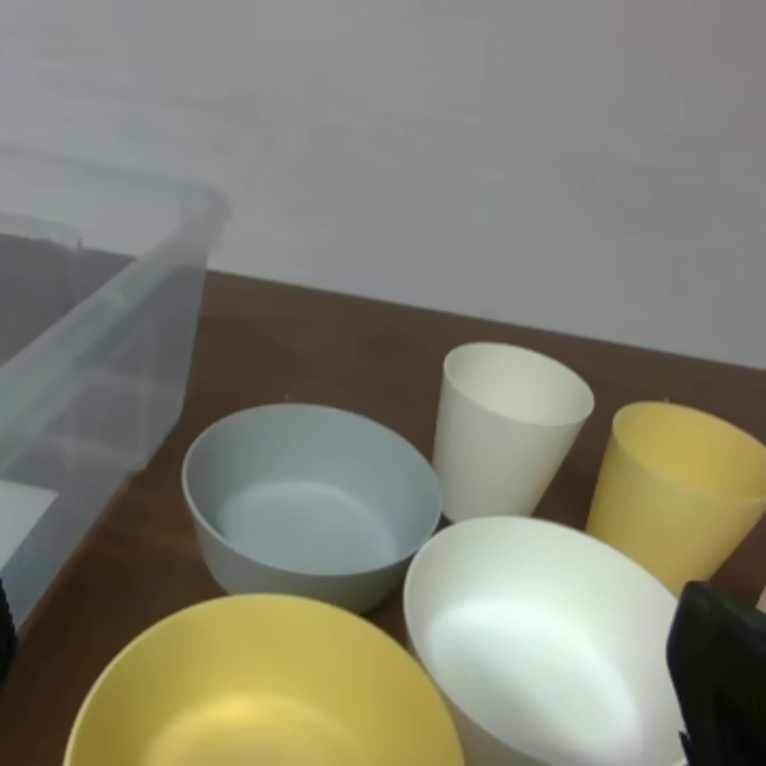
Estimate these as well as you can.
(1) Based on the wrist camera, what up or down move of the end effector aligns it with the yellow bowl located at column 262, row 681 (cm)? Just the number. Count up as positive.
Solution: -14.2
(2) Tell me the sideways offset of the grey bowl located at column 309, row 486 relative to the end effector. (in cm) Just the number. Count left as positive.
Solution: +1.3
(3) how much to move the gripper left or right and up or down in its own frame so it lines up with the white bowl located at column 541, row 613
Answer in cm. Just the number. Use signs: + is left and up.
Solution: [-9.7, -16.0]
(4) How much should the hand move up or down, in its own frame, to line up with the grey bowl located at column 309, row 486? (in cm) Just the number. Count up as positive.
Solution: -14.0
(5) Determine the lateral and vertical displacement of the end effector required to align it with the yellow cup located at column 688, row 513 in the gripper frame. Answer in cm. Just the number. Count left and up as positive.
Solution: [-15.4, -10.4]
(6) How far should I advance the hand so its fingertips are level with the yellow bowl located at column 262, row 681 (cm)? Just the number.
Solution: 11.9
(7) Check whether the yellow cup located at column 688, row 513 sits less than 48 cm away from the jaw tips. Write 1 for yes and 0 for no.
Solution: 1
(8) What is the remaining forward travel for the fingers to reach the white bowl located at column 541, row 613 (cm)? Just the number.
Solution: 17.4
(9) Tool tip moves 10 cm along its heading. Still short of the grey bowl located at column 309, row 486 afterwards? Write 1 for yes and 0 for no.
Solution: 1
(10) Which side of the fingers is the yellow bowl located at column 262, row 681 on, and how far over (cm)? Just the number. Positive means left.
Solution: +2.6
